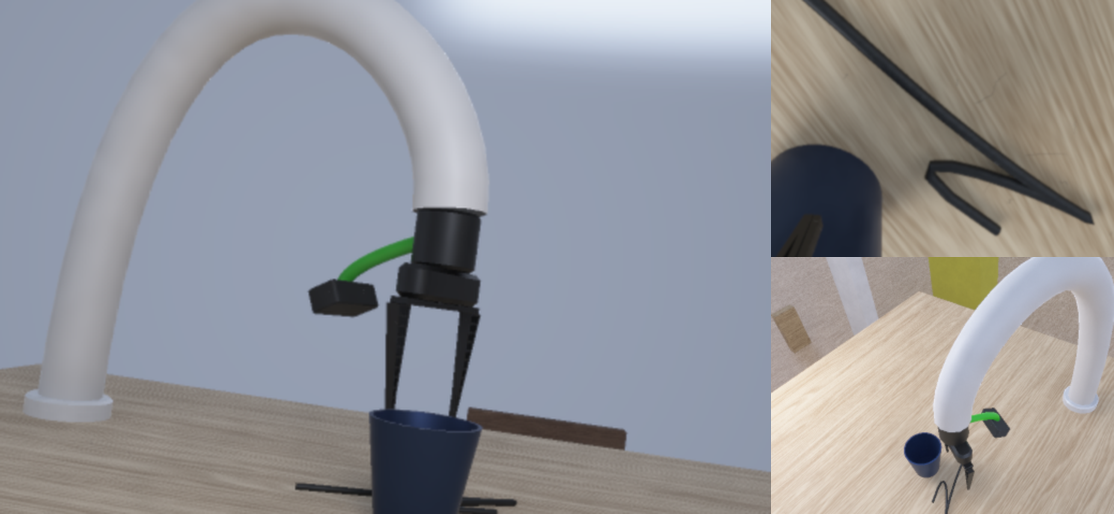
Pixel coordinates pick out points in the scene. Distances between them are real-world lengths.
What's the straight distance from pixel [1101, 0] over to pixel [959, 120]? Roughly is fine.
~78 mm

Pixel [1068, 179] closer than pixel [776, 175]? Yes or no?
no

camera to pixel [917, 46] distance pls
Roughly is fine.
Approximately 157 mm.

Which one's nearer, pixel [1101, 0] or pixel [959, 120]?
Pixel [1101, 0] is in front.

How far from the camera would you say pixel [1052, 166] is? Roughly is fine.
Roughly 191 mm.

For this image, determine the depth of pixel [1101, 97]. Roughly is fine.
It's 169 mm away.

